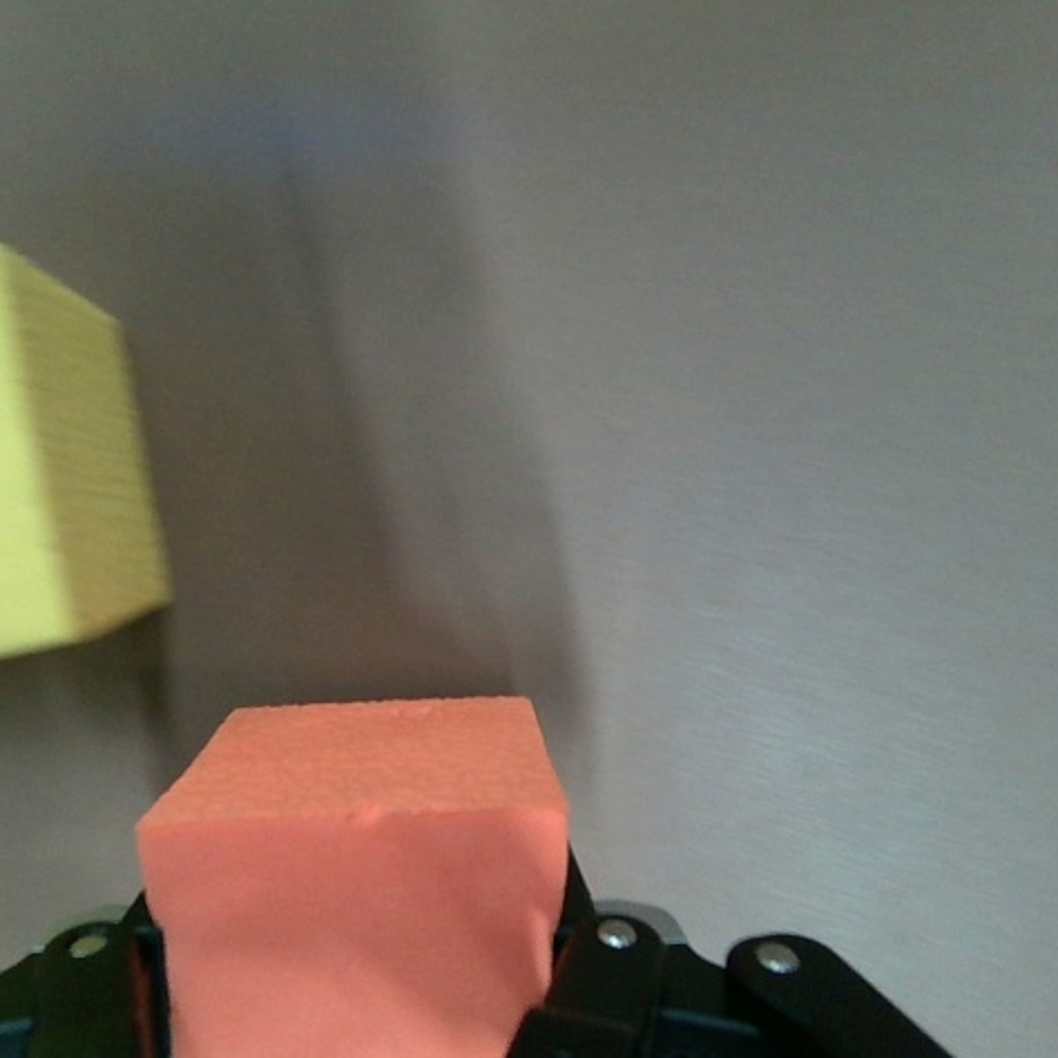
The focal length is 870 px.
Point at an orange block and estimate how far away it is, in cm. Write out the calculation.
Pixel: (356, 860)
Edge pixels: (146, 885), (563, 885)
Size in the image = 563 - 146 = 417 px
True size ≈ 5.6 cm
Distance = focal length * true size / size in the image = 870 * 5.6 / 417 = 11.7 cm
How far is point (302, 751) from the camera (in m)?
0.143
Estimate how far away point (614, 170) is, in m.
0.168
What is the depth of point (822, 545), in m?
0.170
